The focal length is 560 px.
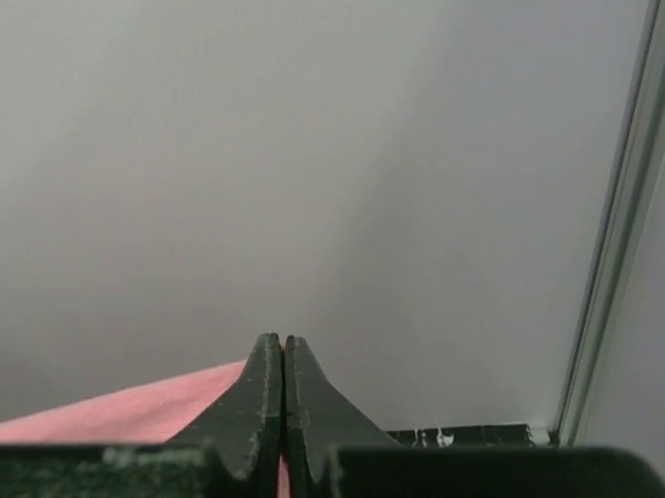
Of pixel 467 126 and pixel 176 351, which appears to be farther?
pixel 176 351

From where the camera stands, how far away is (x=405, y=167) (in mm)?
570

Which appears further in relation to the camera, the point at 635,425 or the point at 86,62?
the point at 635,425

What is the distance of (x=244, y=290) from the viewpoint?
65.5 centimetres

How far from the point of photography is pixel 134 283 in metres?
0.645

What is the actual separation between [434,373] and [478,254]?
7.75 inches

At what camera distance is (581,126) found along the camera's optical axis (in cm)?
54.8

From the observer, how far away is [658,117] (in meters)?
0.517

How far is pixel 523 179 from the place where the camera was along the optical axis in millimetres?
578

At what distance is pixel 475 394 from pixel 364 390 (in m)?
0.153

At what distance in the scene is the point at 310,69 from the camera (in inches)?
20.17

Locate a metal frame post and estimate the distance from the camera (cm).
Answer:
(627,200), 57.1 cm

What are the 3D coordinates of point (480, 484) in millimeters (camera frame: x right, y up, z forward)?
(9, -14, 33)

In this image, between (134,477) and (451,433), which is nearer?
(134,477)

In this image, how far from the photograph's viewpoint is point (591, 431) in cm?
73.4

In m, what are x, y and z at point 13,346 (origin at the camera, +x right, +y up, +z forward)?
(-0.423, -0.128, 0.703)

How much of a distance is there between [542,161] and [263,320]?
1.176 ft

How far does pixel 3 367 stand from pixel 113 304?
217 millimetres
